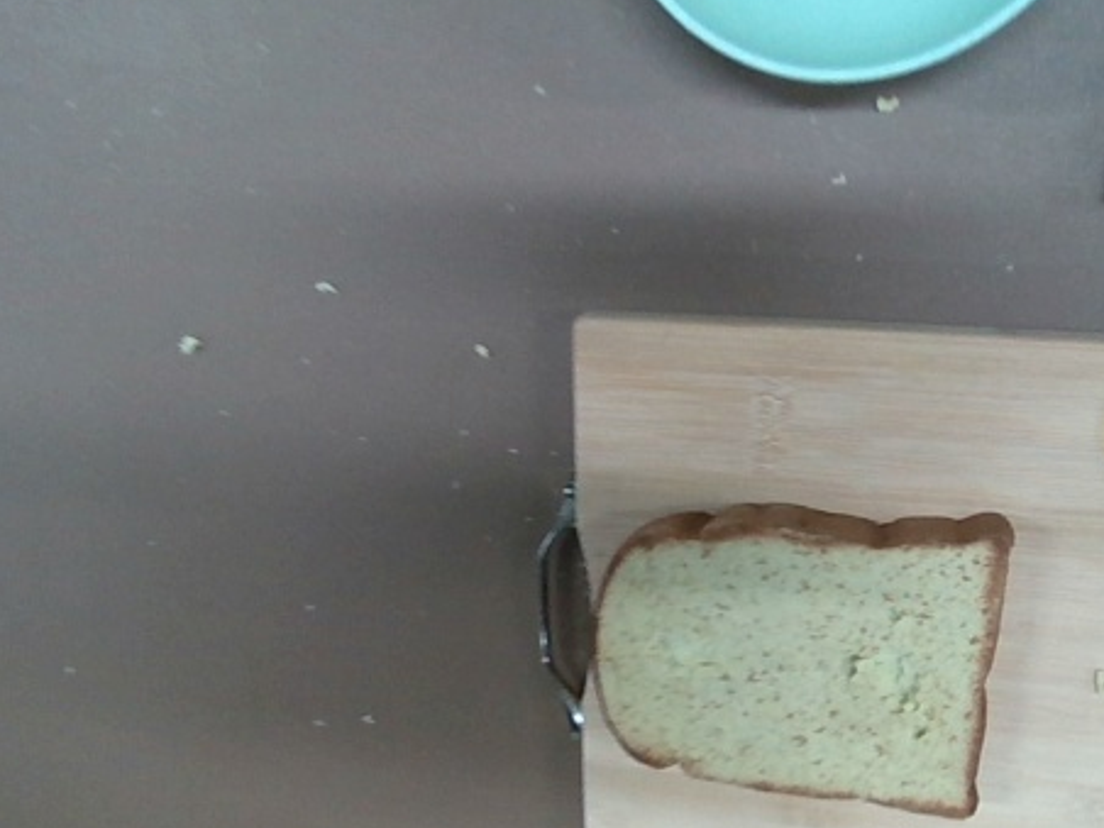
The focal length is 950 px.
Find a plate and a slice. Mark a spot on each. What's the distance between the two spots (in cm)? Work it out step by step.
Plate: at (804, 1), depth: about 26.3 cm
Slice: at (787, 648), depth: about 33.9 cm
Offset in the image plane: about 19.2 cm
Depth offset = 33.9 - 26.3 = 7.6 cm
Distance = sqrt(offset in the image plane^2 + depth offset^2) = sqrt(19.2^2 + 7.6^2) = 20.6 cm
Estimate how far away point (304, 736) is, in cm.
44.0
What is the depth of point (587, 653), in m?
0.39
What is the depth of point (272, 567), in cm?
40.7
